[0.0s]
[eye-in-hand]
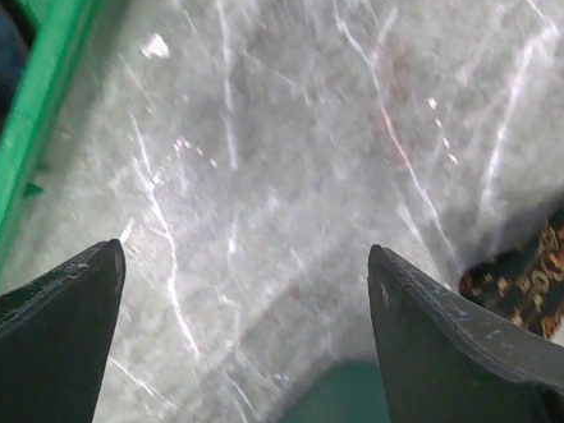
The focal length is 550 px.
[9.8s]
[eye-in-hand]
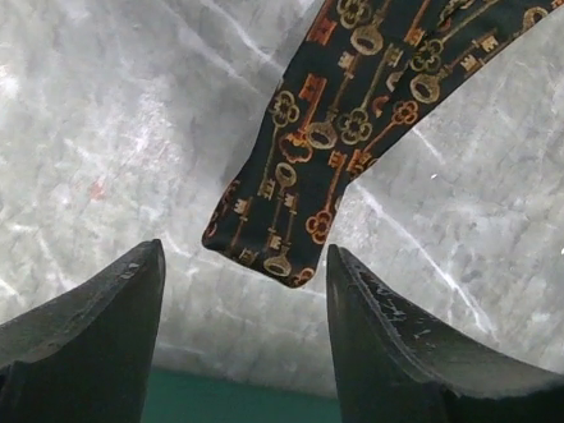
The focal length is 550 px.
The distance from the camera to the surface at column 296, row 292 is 24cm.
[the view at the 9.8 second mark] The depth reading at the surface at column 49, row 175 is 21cm.
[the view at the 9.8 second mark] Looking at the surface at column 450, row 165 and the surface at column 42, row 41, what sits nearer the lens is the surface at column 42, row 41.
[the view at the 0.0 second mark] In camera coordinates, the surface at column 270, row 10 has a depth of 26cm.
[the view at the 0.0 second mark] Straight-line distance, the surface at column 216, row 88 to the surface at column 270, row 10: 4cm.
